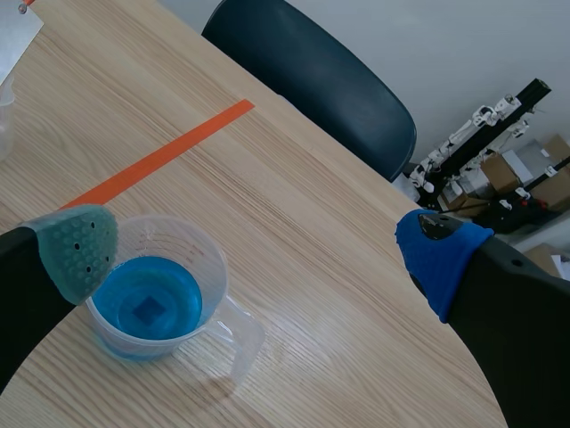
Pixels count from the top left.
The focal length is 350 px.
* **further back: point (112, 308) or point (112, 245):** Point (112, 308).
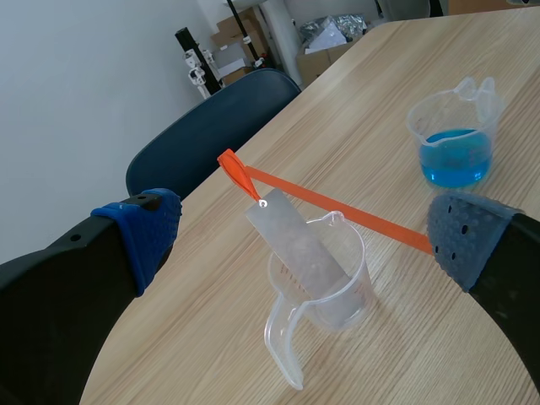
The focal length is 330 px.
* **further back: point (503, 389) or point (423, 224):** Point (423, 224).
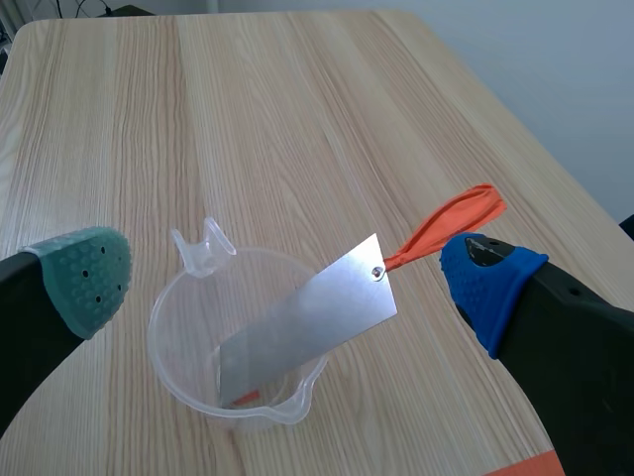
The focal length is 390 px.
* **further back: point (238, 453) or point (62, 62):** Point (62, 62).
